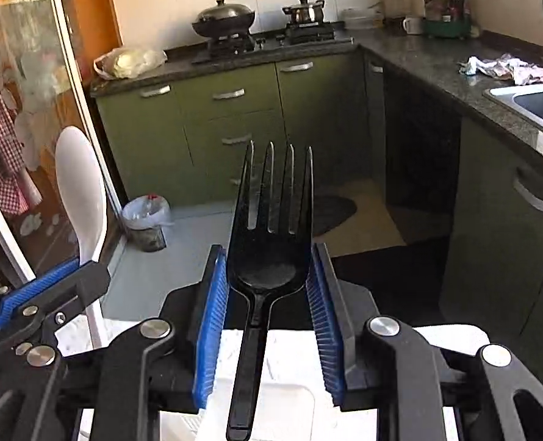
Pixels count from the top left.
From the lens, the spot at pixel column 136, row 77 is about 157cm away.
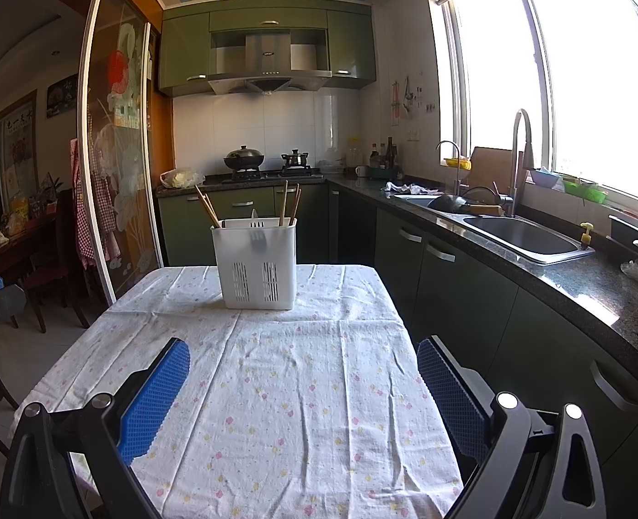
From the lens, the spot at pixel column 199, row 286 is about 60cm away.
